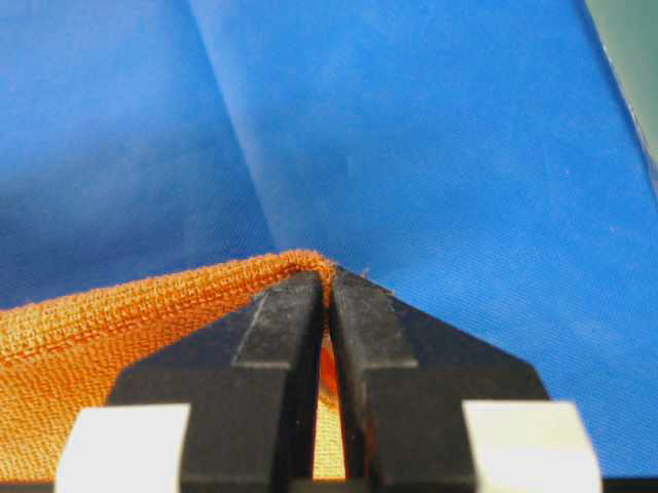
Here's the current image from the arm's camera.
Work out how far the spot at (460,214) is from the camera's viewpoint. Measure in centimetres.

It's about 27.4 centimetres away.

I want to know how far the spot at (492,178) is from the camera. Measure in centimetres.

I'd estimate 28.0 centimetres.

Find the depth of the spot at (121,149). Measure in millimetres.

261 millimetres.

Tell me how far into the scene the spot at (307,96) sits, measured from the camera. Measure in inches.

It's roughly 10.9 inches from the lens.

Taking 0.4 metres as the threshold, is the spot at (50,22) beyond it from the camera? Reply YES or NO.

NO

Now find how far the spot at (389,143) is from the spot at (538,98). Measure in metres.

About 0.072 metres apart.

